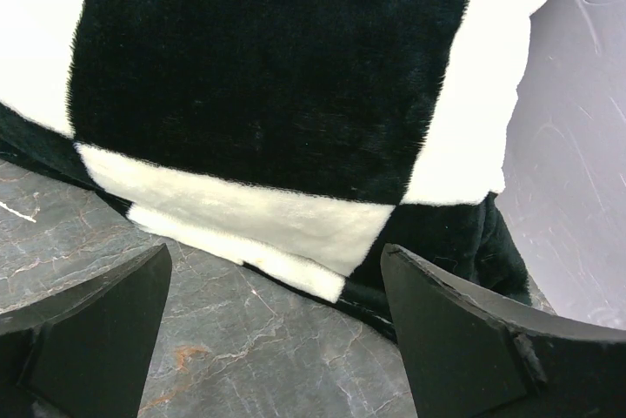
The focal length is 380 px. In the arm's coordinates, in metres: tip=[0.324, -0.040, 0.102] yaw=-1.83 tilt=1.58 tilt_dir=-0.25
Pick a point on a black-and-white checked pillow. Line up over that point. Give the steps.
Black-and-white checked pillow: pixel (260, 113)
Where the gripper would land: (248, 338)
Offset right in the picture ≈ -0.011 m (measured in the arm's xy plane; from this camera angle, the point appears right of the landing spot)
Offset up in the picture ≈ 0.057 m
Picture right, in the arm's axes = (cos(yaw), sin(yaw)) = (cos(-1.83), sin(-1.83)) = (-0.256, -0.967)
Picture up, in the arm's axes = (-sin(yaw), cos(yaw)) = (0.967, -0.256)
Move = offset right × picture right + offset up × picture up = -0.011 × (-0.256, -0.967) + 0.057 × (0.967, -0.256) = (0.058, -0.004) m
Goal = tip + move = (0.324, -0.040) + (0.058, -0.004) = (0.382, -0.044) m
Distance to move = √(0.058² + (-0.004)²) = 0.058 m
Lined up already (within 0.02 m)? 0.058 ≥ 0.02, so no
